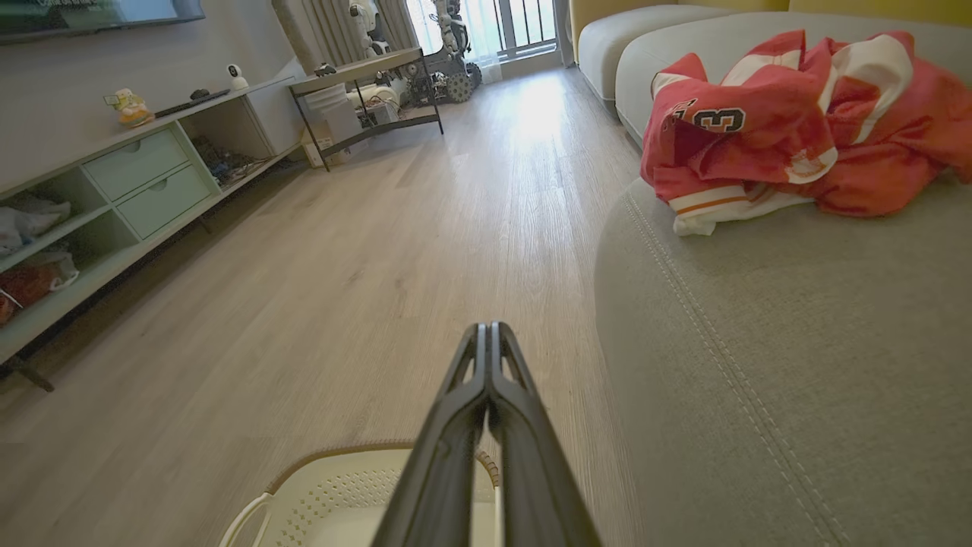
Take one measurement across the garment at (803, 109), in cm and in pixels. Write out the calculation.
Physical size ≈ 12.1 cm
Edges: (794, 31), (814, 200)
Apparent size = √((814 − 794)² + (200 − 31)²) = 170 px
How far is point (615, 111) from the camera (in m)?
1.719
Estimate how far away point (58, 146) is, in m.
1.484
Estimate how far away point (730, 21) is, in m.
1.144
